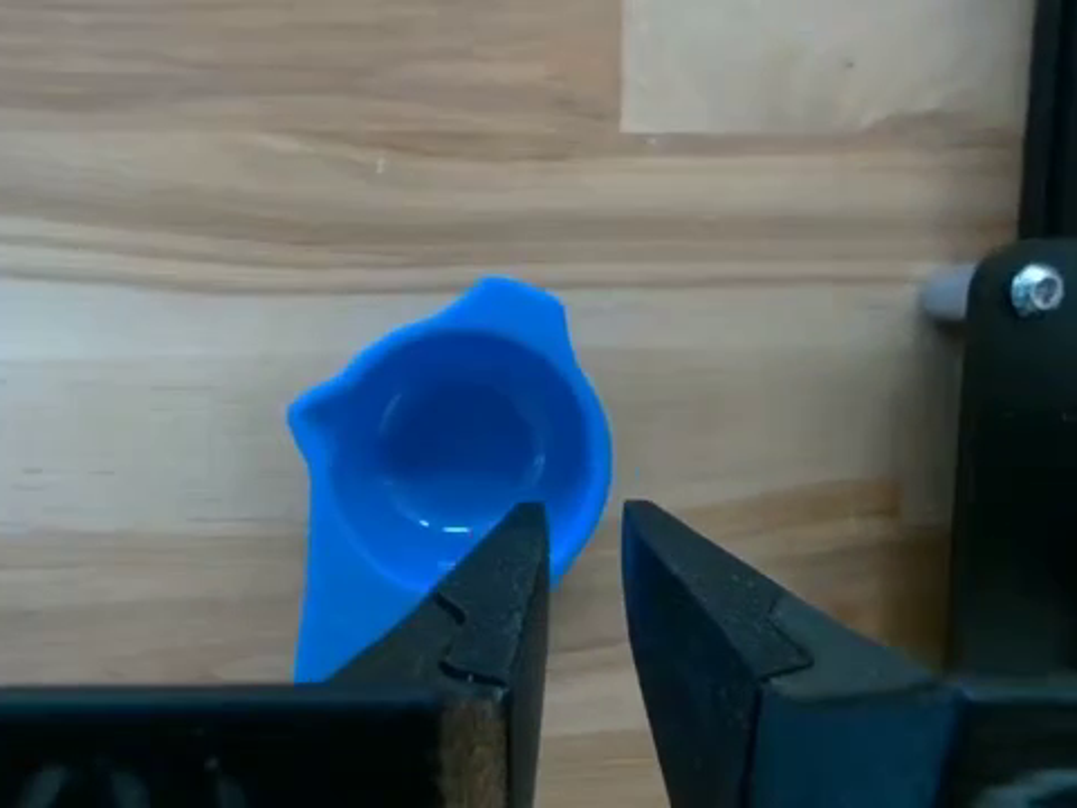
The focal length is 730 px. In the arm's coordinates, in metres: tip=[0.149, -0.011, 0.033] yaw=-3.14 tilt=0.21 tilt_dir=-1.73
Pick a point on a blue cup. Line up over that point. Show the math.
Blue cup: at (454, 476)
Going straight down, the gripper lands at: (578, 489)
Offset right in the picture ≈ -0.023 m
Offset up in the picture ≈ 0.000 m
Picture right, in the arm's axes = (cos(yaw), sin(yaw)) = (cos(-3.14), sin(-3.14)) = (-1.000, -0.002)
Picture up, in the arm's axes = (-sin(yaw), cos(yaw)) = (0.002, -1.000)
Move = offset right · picture right + offset up · picture up = -0.023 · (-1.000, -0.002) + 0.000 · (0.002, -1.000) = (0.023, 0.000) m
New position = tip + move = (0.149, -0.011) + (0.023, 0.000) = (0.172, -0.011) m
Length of the move = √(0.023² + 0.000²) = 0.023 m
Already lined up (within 0.02 m)? 0.023 ≥ 0.02, so no
